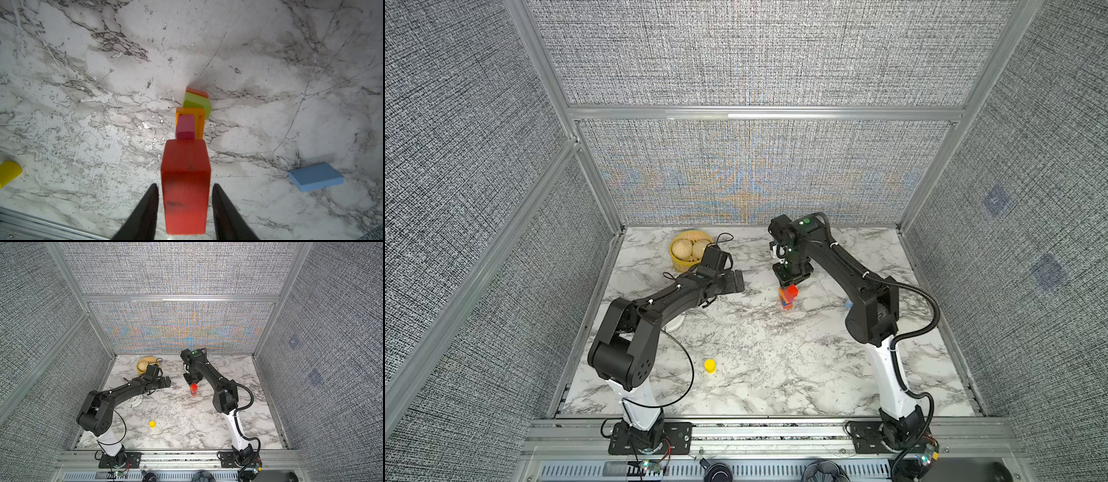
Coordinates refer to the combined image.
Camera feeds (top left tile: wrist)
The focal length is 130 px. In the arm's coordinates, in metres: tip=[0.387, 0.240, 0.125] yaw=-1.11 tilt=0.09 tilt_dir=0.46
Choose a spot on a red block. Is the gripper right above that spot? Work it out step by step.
Red block: at (185, 182)
Spot straight below the gripper: (184, 192)
Gap right in the picture ~ 0.001 m
Gap up in the picture ~ 0.018 m
Picture right, in the arm's axes = (cos(yaw), sin(yaw)) = (cos(-1.11), sin(-1.11)) = (0.445, -0.896)
Picture up, in the arm's axes = (-sin(yaw), cos(yaw)) = (0.896, 0.445)
Move = gap right * picture right + gap up * picture up = 0.001 * (0.445, -0.896) + 0.018 * (0.896, 0.445) = (0.017, 0.007) m
Target = tip + move = (0.387, 0.240) + (0.017, 0.007) = (0.404, 0.247) m
Distance to move = sqrt(0.017**2 + 0.007**2) = 0.018 m
Lined up (within 0.02 m)? 0.018 < 0.02, so yes
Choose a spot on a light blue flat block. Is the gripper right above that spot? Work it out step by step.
Light blue flat block: at (315, 176)
Spot straight below the gripper: (184, 192)
Gap right in the picture ~ 0.206 m
Gap up in the picture ~ -0.078 m, after correcting for the viewing angle (in raw pixels, the point is above the landing spot)
Picture right, in the arm's axes = (cos(yaw), sin(yaw)) = (cos(-1.11), sin(-1.11)) = (0.445, -0.896)
Picture up, in the arm's axes = (-sin(yaw), cos(yaw)) = (0.896, 0.445)
Move = gap right * picture right + gap up * picture up = 0.206 * (0.445, -0.896) + (-0.078) * (0.896, 0.445) = (0.022, -0.219) m
Target = tip + move = (0.387, 0.240) + (0.022, -0.219) = (0.409, 0.021) m
Distance to move = sqrt(0.022**2 + (-0.219)**2) = 0.220 m
Lined up (within 0.02 m)? 0.220 >= 0.02, so no
